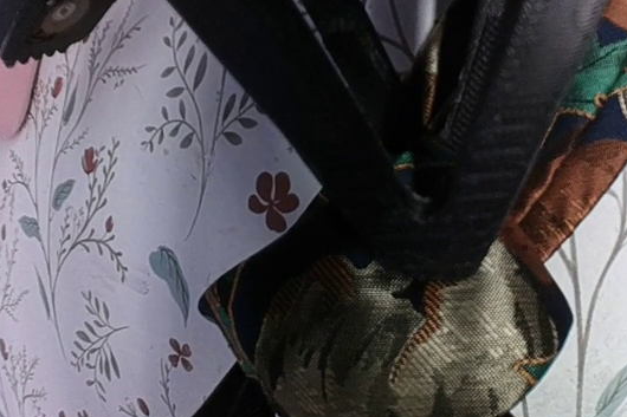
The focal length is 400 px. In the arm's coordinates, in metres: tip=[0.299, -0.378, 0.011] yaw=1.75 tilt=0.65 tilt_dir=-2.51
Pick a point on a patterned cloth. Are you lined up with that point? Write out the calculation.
Patterned cloth: pixel (363, 353)
Where the gripper would land if it went straight down: (355, 357)
Error right in the image ~ 0.013 m
Error up in the image ~ 0.015 m
Image right, in the arm's axes = (cos(yaw), sin(yaw)) = (cos(1.75), sin(1.75)) = (-0.178, 0.984)
Image up, in the arm's axes = (-sin(yaw), cos(yaw)) = (-0.984, -0.178)
Move = error right * image right + error up * image up = 0.013 * (-0.178, 0.984) + 0.015 * (-0.984, -0.178) = (-0.017, 0.010) m
Goal = tip + move = (0.299, -0.378) + (-0.017, 0.010) = (0.282, -0.368) m
Distance to move = sqrt((-0.017)**2 + 0.010**2) = 0.01972 m
Lined up (within 0.02 m)? 0.01972 < 0.02, so yes
